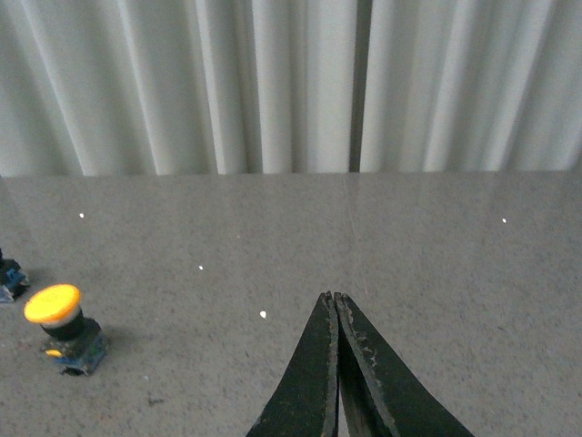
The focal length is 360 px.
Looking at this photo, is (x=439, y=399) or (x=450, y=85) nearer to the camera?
(x=439, y=399)

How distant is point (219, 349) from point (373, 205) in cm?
33.1

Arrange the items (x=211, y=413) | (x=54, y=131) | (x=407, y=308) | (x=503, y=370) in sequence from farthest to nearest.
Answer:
(x=54, y=131) > (x=407, y=308) > (x=503, y=370) > (x=211, y=413)

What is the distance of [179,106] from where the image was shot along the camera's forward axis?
2.075 ft

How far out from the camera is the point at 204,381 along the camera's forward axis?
30.9cm

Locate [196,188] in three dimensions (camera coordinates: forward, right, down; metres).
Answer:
(0.621, -0.162, -0.060)

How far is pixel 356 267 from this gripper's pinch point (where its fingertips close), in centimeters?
34.6

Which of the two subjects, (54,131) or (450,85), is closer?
(450,85)

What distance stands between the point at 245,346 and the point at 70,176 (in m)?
0.532

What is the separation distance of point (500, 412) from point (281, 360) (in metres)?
0.182

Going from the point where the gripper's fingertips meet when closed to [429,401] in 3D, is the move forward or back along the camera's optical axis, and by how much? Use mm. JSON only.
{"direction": "back", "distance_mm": 39}

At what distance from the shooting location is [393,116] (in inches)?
25.13

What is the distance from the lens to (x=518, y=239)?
1.583 ft

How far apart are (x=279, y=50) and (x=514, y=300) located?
1.582ft

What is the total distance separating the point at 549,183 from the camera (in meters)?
0.624

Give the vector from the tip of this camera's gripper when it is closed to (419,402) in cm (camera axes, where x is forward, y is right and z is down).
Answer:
(-3.9, 1.4, 0.8)

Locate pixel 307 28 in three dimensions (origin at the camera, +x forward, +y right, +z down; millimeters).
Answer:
(573, 26, -309)

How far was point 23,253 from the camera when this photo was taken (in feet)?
1.534

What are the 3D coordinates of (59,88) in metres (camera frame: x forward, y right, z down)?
(0.584, -0.377, -0.218)

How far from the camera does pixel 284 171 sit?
2.255ft

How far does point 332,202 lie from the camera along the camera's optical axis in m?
0.574

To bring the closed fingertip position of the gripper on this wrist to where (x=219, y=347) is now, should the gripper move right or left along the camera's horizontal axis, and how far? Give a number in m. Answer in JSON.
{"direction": "left", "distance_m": 0.075}

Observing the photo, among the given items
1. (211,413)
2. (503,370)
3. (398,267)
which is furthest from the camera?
(398,267)

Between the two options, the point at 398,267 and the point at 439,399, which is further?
the point at 398,267

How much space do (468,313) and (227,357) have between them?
0.811 feet

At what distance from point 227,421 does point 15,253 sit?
1.250ft

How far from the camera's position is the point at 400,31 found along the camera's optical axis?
1.849ft
